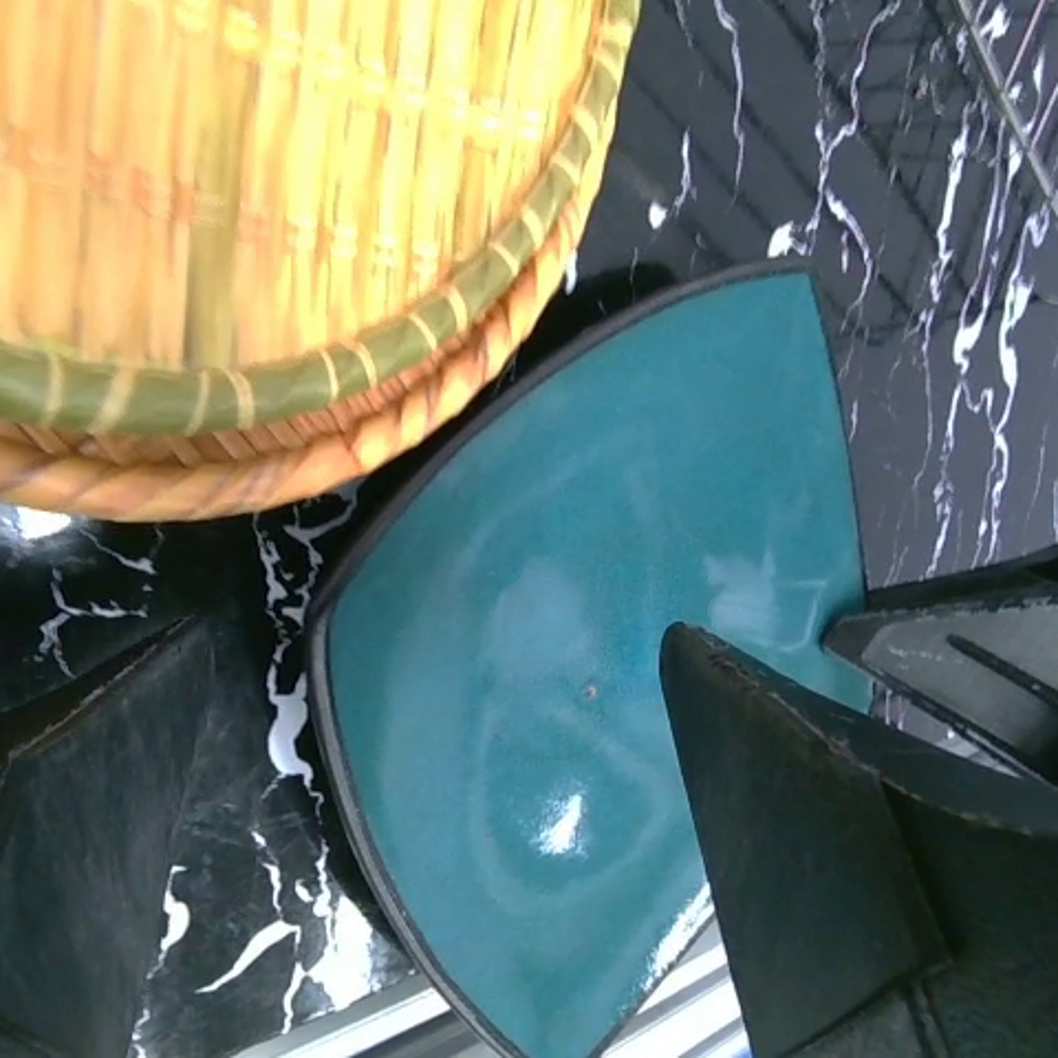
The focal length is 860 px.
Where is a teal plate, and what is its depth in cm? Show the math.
Position in the image: (657, 483)
Opposite edges: (388, 914), (828, 354)
Apparent size = √((828 − 388)² + (914 − 354)²) = 712 px
True size ≈ 18.8 cm
Distance = focal length × true size / apparent size = 860 × 18.8 / 712 = 22.7 cm
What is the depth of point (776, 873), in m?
0.10
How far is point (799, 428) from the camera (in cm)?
24.2
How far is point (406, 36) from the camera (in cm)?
14.1
